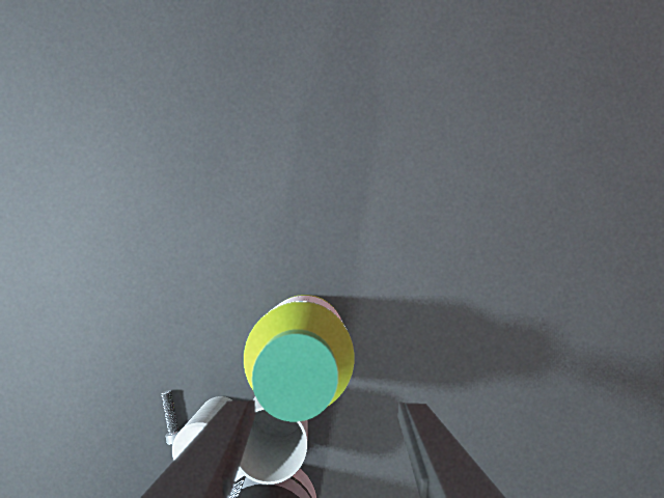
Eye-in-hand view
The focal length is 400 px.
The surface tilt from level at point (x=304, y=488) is 89 degrees.
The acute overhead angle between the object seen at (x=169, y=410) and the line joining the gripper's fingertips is 77 degrees.
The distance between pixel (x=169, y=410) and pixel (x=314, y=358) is 14.3 centimeters.
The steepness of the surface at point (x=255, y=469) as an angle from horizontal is 89 degrees.
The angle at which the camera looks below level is 86 degrees.
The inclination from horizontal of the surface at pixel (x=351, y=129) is 0 degrees.
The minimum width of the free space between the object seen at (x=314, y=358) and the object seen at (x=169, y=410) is 6.2 centimeters.
